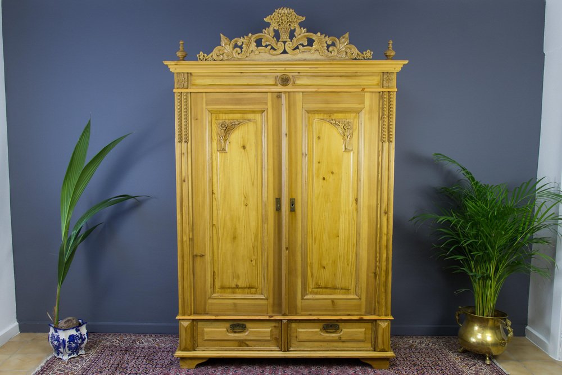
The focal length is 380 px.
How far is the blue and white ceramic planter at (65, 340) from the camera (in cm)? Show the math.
Edge pixels: (78, 320), (78, 355)
Physical size ≈ 23.9 cm
Apparent size = 355 - 320 = 35 px
Distance = focal length * physical size / apparent size = 380 * 23.9 / 35 = 259.5 cm
